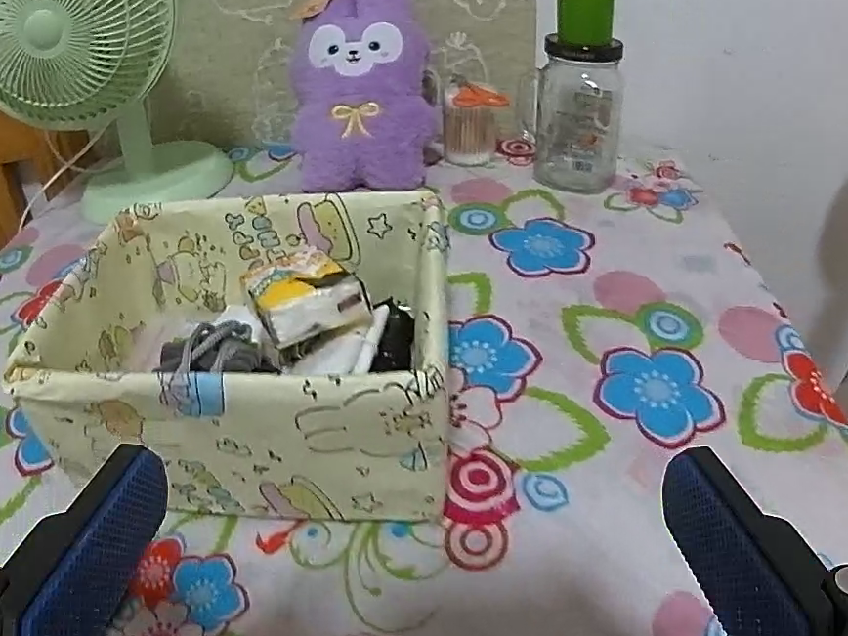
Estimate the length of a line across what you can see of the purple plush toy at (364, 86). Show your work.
Real span ≈ 12.3 cm
Opposite edges: (295, 90), (421, 84)
Span in pixels = √((421 - 295)² + (90 - 84)²) = 126 px
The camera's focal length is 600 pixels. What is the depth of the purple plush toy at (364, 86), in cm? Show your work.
Distance from the camera = focal length · real span / span in pixels = 600 · 12.3 / 126 = 58.6 cm
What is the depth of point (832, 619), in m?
0.057
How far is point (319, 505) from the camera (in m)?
0.260
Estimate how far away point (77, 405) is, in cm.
22.5
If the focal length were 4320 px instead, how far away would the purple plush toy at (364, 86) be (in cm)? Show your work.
Distance from the camera = focal length · real span / span in pixels = 4320 · 12.3 / 126 = 421.7 cm
